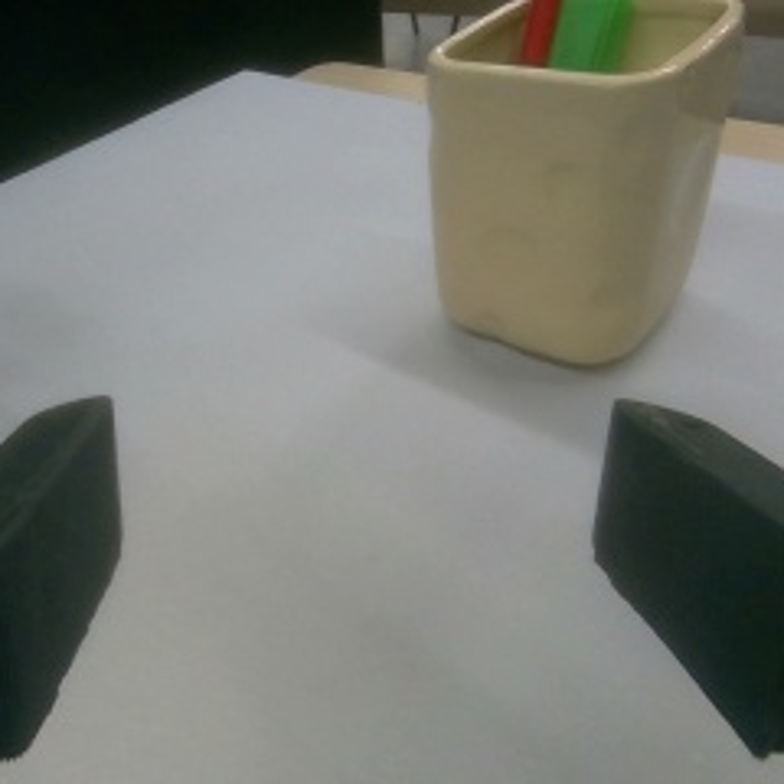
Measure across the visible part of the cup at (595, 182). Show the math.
Real size: about 9.6 cm
Endpoints: (432, 182), (710, 182)
Size in pixels = 710 - 432 = 278 px
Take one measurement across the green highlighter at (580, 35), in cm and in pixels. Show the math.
Real size: about 2.3 cm
Endpoints: (556, 35), (625, 35)
Size in pixels = 625 - 556 = 69 px
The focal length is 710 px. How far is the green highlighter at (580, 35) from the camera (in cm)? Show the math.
Depth = focal length * real size / size in pixels = 710 * 2.3 / 69 = 23.7 cm
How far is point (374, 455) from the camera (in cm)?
25.9
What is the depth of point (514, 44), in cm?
27.0
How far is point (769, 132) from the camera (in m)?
0.437
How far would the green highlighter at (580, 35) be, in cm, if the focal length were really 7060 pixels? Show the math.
Depth = focal length * real size / size in pixels = 7060 * 2.3 / 69 = 235.3 cm
